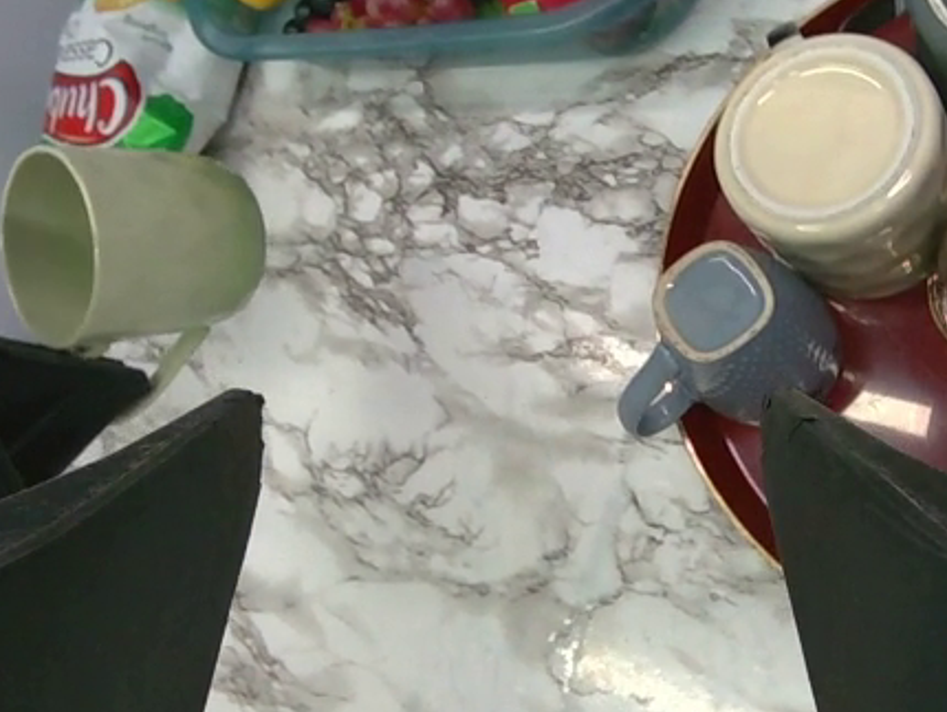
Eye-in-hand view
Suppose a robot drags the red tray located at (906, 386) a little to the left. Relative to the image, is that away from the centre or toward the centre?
toward the centre
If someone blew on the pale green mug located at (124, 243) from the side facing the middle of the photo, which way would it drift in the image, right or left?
left
